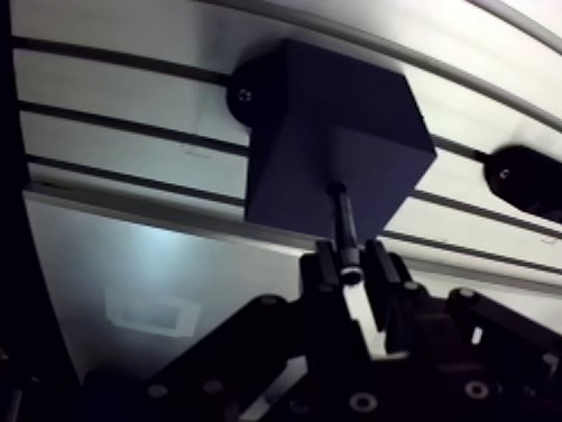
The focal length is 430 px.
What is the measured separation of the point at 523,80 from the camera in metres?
0.23

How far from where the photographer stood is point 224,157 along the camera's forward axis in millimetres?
287

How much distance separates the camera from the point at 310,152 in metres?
0.19

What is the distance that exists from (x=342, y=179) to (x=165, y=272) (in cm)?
22.3

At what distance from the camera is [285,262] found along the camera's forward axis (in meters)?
0.36

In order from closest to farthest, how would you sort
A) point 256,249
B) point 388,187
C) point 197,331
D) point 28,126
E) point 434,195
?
point 388,187 < point 28,126 < point 434,195 < point 256,249 < point 197,331

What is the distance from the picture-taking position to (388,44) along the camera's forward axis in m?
0.23

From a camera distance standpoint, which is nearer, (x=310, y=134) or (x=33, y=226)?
(x=310, y=134)

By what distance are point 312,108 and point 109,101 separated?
0.14 m

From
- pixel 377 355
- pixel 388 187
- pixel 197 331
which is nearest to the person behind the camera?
pixel 388 187

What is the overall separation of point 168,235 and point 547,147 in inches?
11.71

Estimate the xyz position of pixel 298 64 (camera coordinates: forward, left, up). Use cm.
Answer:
(20.3, -0.9, 7.2)

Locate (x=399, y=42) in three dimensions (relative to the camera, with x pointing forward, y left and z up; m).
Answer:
(0.219, -0.066, 0.093)

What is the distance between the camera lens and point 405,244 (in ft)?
1.18

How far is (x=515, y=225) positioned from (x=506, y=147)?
0.10m

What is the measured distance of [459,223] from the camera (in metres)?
0.34

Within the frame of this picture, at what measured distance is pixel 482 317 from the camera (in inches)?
4.68

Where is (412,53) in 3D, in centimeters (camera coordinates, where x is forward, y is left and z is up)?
(23.1, -7.7, 9.2)

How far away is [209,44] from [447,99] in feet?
0.48

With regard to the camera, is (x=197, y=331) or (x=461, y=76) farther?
(x=197, y=331)

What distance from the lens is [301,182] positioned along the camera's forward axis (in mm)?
204

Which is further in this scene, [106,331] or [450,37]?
[106,331]

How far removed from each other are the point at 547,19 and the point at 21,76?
0.32 metres
